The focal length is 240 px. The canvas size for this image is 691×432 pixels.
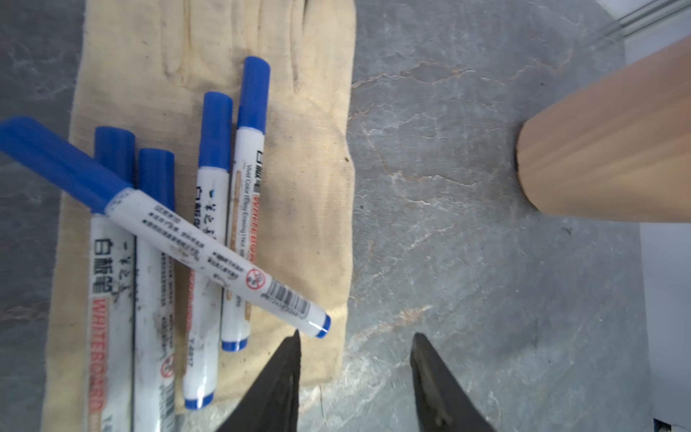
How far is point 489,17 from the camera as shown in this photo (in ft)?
0.848

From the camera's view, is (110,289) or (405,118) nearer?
(110,289)

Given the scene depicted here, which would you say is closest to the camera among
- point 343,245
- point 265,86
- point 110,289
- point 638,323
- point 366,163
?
point 110,289

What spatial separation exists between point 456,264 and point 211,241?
7.47 inches

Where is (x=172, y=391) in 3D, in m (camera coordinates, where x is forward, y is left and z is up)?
(0.112, 0.082, -0.077)

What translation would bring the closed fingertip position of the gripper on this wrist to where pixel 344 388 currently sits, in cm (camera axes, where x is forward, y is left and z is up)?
(6.6, 0.3, -5.7)

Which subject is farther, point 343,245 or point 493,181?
point 493,181

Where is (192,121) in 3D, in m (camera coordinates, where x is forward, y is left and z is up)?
(0.123, 0.080, 0.043)

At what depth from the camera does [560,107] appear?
23.0cm

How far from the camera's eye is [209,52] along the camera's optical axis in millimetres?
127

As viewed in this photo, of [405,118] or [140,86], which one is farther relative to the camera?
[405,118]

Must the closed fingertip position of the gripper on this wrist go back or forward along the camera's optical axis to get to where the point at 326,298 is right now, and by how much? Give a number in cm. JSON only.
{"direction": "forward", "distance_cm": 5.3}

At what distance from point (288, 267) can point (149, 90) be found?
0.349ft

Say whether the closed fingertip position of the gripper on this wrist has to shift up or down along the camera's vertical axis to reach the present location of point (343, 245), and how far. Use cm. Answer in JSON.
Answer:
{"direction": "up", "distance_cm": 3.2}

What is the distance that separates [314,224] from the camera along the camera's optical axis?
147 mm

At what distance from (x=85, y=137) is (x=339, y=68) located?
13.6 centimetres

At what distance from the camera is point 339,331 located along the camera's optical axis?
149 millimetres

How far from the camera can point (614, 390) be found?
34.6 centimetres

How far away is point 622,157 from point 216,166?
0.277 metres

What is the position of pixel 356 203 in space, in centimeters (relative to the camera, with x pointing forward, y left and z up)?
(17.3, -0.5, 0.6)

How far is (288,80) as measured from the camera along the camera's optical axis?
0.145 meters

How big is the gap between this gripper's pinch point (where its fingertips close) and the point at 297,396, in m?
0.026

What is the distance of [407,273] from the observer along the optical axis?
0.189 metres

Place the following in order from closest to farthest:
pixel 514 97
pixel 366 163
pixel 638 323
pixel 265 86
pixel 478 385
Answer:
pixel 265 86 < pixel 366 163 < pixel 478 385 < pixel 514 97 < pixel 638 323

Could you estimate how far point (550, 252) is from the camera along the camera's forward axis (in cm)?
28.6

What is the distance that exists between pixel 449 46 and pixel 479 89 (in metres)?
0.050

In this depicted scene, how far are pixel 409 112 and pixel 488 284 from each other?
167 mm
